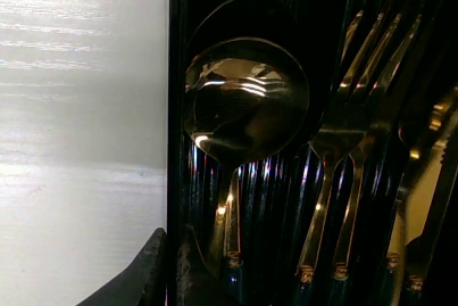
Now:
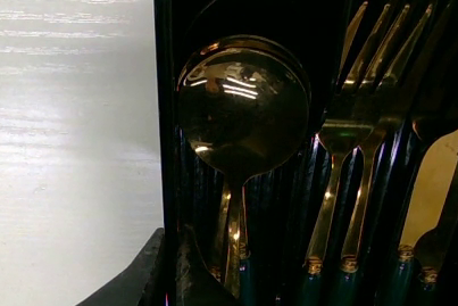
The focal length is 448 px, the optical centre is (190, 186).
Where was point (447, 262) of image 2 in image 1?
[436, 270]
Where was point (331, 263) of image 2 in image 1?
[322, 271]
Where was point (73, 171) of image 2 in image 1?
[73, 171]
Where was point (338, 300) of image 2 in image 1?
out of view
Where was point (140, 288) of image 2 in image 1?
on the gripper
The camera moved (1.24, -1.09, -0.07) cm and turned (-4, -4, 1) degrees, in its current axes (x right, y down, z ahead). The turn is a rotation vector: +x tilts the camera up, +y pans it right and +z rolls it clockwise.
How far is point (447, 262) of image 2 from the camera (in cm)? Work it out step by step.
In image 1: (436, 270)
Lens distortion: small
Corrected for the turn = (436, 270) rotated by (4, 4, -1) degrees = (477, 236)
Parallax in x = 477 - 447 = 30 px
Pixels from centre = 477 - 190 = 287 px
Depth = (focal length × move right - pixels from centre × move ahead) / parallax = (448 × 1.24 - 287 × (-0.07)) / 30 = (555.52 - (-20.09)) / 30 = 575.61 / 30 = 19.2 cm
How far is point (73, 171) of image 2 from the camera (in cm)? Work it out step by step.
In image 1: (73, 171)
Lens distortion: small
Corrected for the turn = (73, 171) rotated by (4, 4, -1) degrees = (105, 142)
Parallax in x = 105 - 73 = 32 px
Pixels from centre = 105 - 190 = -85 px
Depth = (focal length × move right - pixels from centre × move ahead) / parallax = (448 × 1.24 - (-85) × (-0.07)) / 32 = (555.52 - 5.95) / 32 = 549.57 / 32 = 17.2 cm
